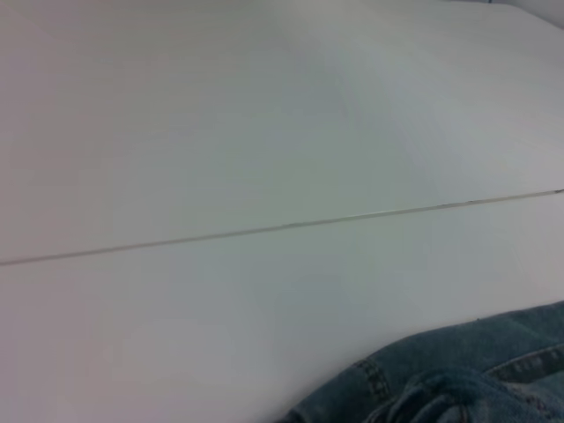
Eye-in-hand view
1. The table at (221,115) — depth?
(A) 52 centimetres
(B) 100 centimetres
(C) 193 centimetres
A
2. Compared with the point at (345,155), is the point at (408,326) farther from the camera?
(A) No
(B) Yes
A
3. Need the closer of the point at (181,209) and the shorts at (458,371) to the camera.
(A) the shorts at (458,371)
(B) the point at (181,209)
A
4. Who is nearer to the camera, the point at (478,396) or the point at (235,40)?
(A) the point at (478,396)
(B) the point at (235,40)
A
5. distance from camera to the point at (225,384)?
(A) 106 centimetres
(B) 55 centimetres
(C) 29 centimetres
C
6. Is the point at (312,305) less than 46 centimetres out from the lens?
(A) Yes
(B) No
A
